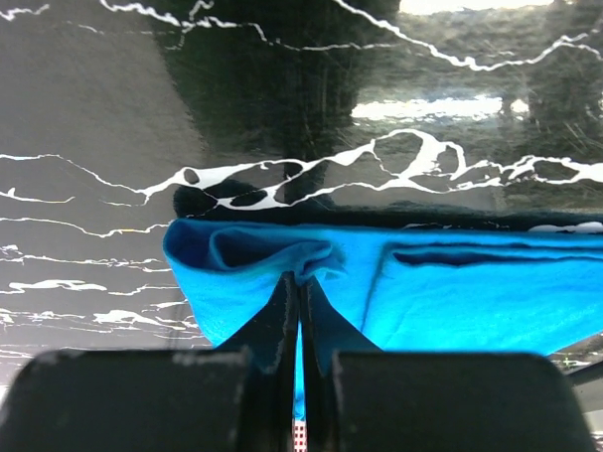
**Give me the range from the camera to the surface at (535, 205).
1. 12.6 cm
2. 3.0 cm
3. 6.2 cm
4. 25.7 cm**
1

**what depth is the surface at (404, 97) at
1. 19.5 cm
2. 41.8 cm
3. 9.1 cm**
3

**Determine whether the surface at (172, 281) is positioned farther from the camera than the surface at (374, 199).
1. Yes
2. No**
1

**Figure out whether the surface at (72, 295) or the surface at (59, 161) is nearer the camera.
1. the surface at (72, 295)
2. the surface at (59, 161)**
2

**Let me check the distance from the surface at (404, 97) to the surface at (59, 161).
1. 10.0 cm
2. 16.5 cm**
1

